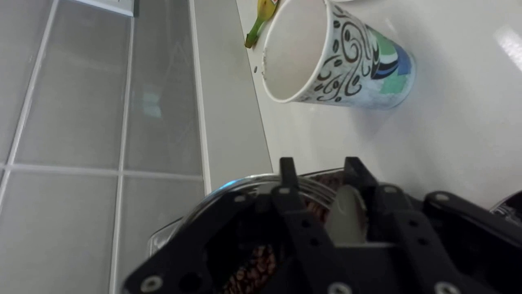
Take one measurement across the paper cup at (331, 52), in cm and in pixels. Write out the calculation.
True size ≈ 13.0 cm
Edges: (264, 48), (412, 58)
Size in the image = √((412 − 264)² + (58 − 48)²) = 148 px
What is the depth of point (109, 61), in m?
0.418
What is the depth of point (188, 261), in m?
0.086
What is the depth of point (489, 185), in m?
0.203
